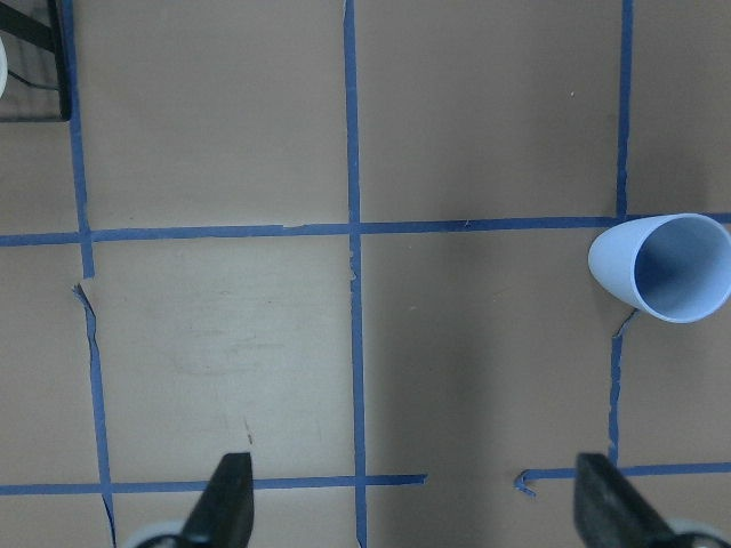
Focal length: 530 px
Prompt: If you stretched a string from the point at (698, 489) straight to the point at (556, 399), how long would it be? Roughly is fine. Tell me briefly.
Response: roughly 7 inches

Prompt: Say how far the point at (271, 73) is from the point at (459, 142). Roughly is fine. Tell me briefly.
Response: Roughly 7 inches in a straight line.

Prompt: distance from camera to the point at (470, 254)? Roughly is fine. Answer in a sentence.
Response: Its depth is about 19 inches.

